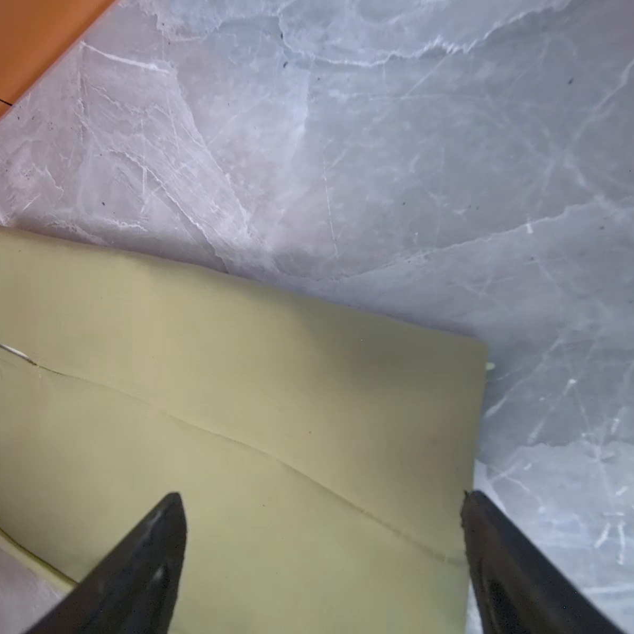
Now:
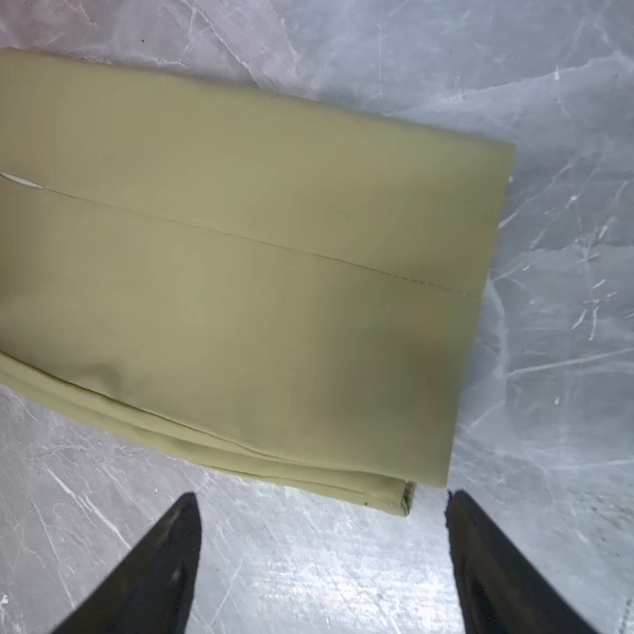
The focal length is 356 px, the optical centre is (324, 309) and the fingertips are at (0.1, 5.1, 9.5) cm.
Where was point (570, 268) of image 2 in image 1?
[581, 470]
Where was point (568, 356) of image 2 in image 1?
[595, 582]
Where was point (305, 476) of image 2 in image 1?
out of view
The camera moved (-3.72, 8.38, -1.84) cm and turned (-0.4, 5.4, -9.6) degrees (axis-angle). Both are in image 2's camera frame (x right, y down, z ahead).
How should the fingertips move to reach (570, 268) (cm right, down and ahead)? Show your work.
Match in image 1: (581, 470)
Lens distortion: small
With the camera's turn undone = (581, 470) rotated by (0.4, -5.4, 9.6) degrees = (505, 494)
Shift in y = 494 - 268 = 226 px
Pixels from centre = 494 - 309 = 185 px
Depth = (focal length * move down - pixels from centre * move ahead) / shift = (356 * 8.38 - 185 * (-1.84)) / 226 = (2983.28 - (-340.4)) / 226 = 3323.68 / 226 = 14.7 cm
Right of the camera = (x - centre x) * depth / focal length = (570 - 324) * 14.7 / 356 = 10.2 cm
Down from the camera = (y - centre y) * depth / focal length = (268 - 309) * 14.7 / 356 = -1.7 cm
Offset = (right, down, depth) - fingertips = (10.2, -1.7, 14.7) - (0.1, 5.1, 9.5) = (10.1, -6.8, 5.2) cm
Between the fingers? no
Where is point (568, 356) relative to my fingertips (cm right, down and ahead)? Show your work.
Match in image 1: (595, 582)
Lens distortion: small
With the camera's turn undone = (595, 582) rotated by (0.4, -5.4, 9.6) degrees = (500, 599)
Shift in y = 599 - 356 = 243 px
Pixels from centre = 599 - 309 = 290 px
Depth = (focal length * move down - pixels from centre * move ahead) / shift = (356 * 8.38 - 290 * (-1.84)) / 243 = (2983.28 - (-533.6)) / 243 = 3516.88 / 243 = 14.5 cm
Right of the camera = (x - centre x) * depth / focal length = (568 - 324) * 14.5 / 356 = 9.9 cm
Down from the camera = (y - centre y) * depth / focal length = (356 - 309) * 14.5 / 356 = 1.9 cm
Offset = (right, down, depth) - fingertips = (9.9, 1.9, 14.5) - (0.1, 5.1, 9.5) = (9.8, -3.2, 5.0) cm
Between the fingers? no
